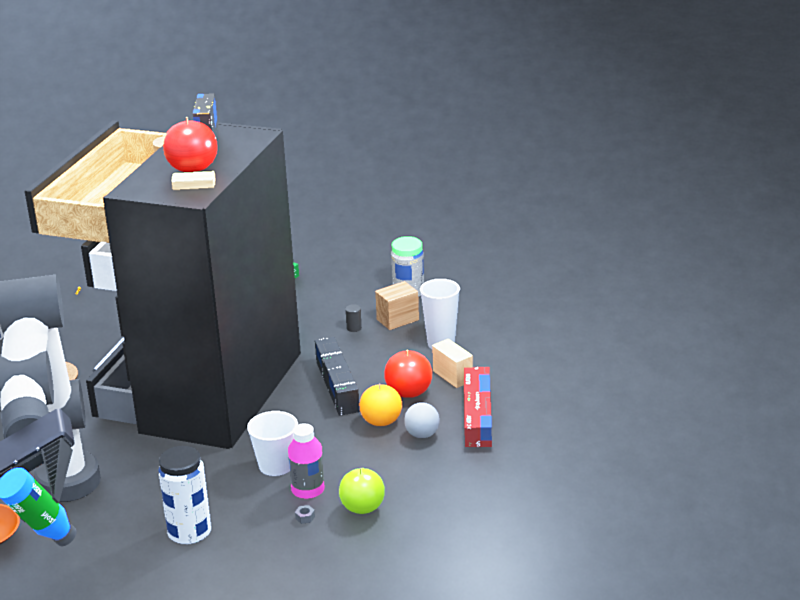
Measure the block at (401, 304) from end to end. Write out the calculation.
Actual size ≈ 8.0 cm
Endpoints: (376, 312), (417, 299)
Size in the image = √((417 − 376)² + (312 − 299)²) = 43 px
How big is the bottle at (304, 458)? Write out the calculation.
Actual size ≈ 11.8 cm
Endpoints: (302, 424), (308, 497)
Size in the image = √((308 − 302)² + (497 − 424)²) = 73 px
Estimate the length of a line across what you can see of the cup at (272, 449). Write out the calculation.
Actual size ≈ 10.1 cm
Endpoints: (272, 412), (272, 475)
Size in the image = 475 − 412 = 63 px
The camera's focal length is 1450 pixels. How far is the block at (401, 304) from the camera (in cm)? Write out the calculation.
Depth = focal length × actual size ÷ size in the image = 1450 × 8.0 ÷ 43 = 269.8 cm
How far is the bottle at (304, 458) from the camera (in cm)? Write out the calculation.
Depth = focal length × actual size ÷ size in the image = 1450 × 11.8 ÷ 73 = 234.4 cm
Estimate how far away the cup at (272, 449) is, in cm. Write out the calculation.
Depth = focal length × actual size ÷ size in the image = 1450 × 10.1 ÷ 63 = 232.5 cm
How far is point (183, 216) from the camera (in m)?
2.16
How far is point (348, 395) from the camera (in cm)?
241.8
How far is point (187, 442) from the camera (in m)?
2.38
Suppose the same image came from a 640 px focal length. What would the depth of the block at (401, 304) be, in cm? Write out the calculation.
Depth = focal length × actual size ÷ size in the image = 640 × 8.0 ÷ 43 = 119.1 cm
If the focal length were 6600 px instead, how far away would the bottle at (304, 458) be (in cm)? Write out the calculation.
Depth = focal length × actual size ÷ size in the image = 6600 × 11.8 ÷ 73 = 1066.8 cm
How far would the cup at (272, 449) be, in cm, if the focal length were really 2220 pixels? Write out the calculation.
Depth = focal length × actual size ÷ size in the image = 2220 × 10.1 ÷ 63 = 355.9 cm
